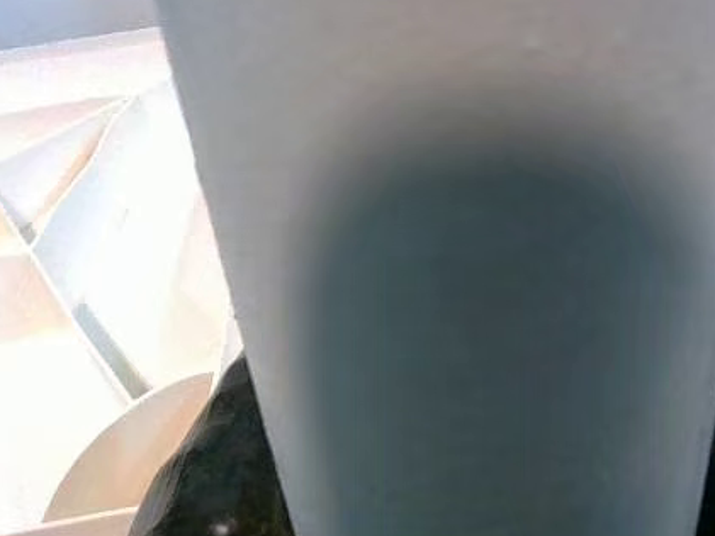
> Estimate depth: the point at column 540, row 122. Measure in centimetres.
4.7 cm
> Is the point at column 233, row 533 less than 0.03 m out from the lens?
No
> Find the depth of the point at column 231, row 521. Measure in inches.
2.3 in
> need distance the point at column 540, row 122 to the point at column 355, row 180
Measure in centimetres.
1.4 cm
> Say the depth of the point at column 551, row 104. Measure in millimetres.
47 mm
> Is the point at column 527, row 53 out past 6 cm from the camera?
No
